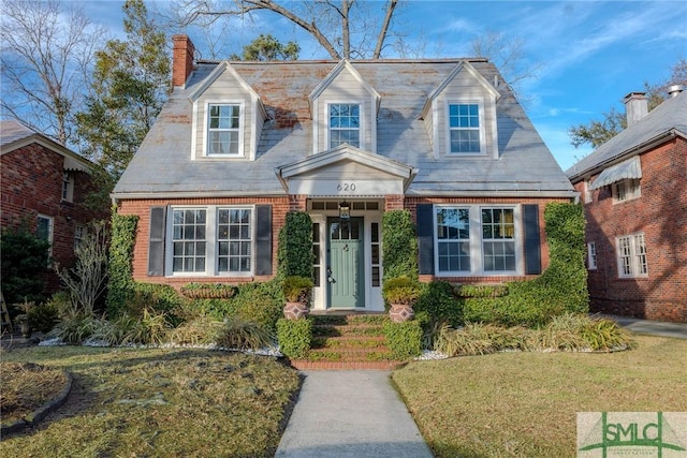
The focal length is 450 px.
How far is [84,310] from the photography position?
10234 mm

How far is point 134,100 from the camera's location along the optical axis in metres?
15.8

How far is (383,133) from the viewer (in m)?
12.0

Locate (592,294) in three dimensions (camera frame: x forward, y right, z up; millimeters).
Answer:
(17328, 9628, -2537)

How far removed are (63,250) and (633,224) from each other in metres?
18.3

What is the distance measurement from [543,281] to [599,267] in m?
8.27

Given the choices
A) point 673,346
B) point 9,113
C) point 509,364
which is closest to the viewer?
point 509,364

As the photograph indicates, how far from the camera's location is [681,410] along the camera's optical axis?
4871 millimetres

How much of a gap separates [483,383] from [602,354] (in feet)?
11.5

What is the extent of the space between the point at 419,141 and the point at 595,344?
6252 millimetres

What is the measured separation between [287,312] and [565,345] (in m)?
5.41

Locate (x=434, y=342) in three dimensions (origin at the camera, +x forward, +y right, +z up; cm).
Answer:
(882, 179, -224)

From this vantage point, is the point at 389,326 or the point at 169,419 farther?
the point at 389,326

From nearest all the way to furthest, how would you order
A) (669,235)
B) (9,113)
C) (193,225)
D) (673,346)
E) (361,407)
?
(361,407) → (673,346) → (193,225) → (669,235) → (9,113)

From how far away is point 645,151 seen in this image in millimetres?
14008

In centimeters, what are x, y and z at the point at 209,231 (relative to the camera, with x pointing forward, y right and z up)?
(1062, -317, -5)

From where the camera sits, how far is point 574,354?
8.17m

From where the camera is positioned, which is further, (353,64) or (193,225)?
(353,64)

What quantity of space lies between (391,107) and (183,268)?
7.03 m

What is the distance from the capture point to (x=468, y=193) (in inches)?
412

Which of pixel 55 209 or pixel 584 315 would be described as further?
pixel 55 209

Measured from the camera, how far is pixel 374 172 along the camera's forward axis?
364 inches

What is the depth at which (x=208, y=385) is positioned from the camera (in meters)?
5.62
